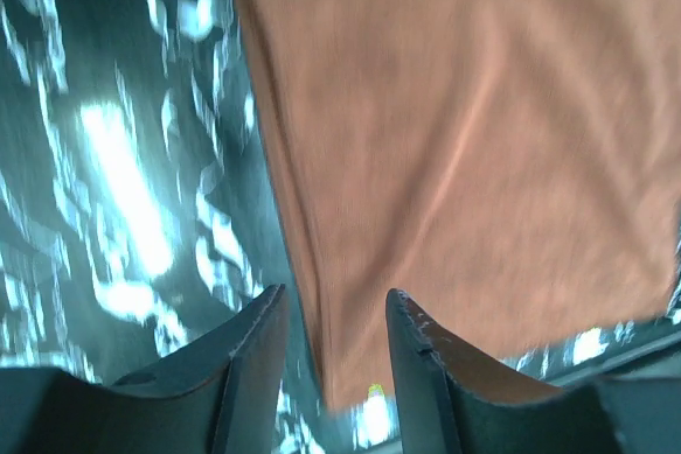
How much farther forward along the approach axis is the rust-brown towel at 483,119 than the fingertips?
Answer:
14.4 cm
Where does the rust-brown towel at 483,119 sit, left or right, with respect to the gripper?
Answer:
right
